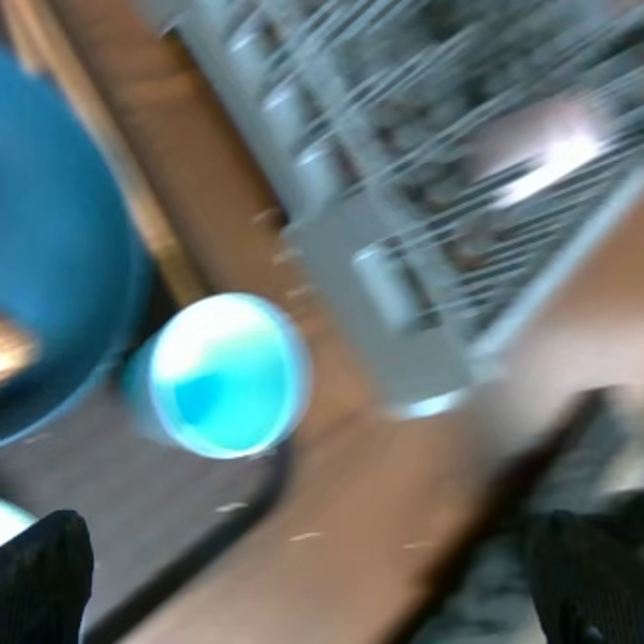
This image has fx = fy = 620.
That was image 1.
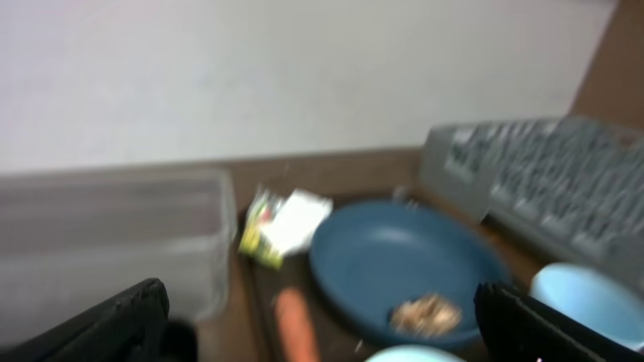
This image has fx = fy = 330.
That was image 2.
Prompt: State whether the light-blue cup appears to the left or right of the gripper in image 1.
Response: Left.

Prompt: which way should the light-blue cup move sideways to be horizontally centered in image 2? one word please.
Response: Left.

